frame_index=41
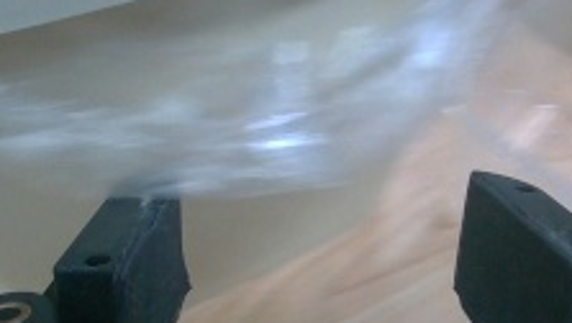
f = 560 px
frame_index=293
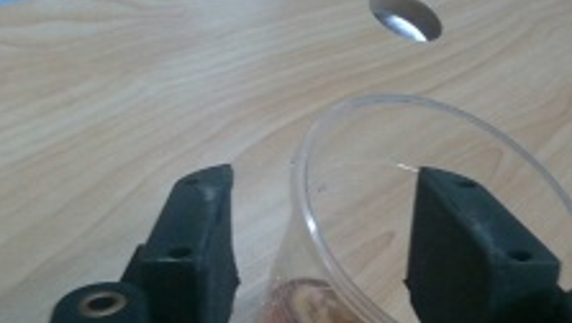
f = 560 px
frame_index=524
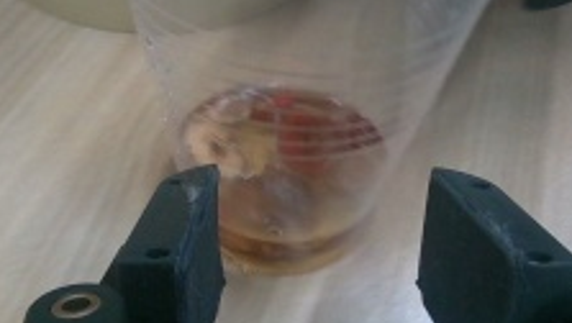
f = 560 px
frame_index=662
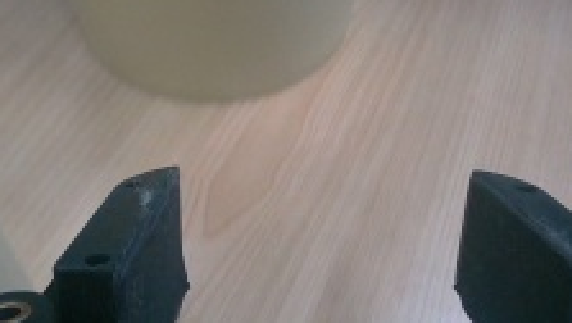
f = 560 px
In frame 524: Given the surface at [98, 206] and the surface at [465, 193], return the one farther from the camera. the surface at [98, 206]
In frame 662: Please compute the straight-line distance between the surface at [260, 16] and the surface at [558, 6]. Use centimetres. ~17.5 centimeters
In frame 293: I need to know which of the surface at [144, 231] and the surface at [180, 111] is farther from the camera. the surface at [180, 111]
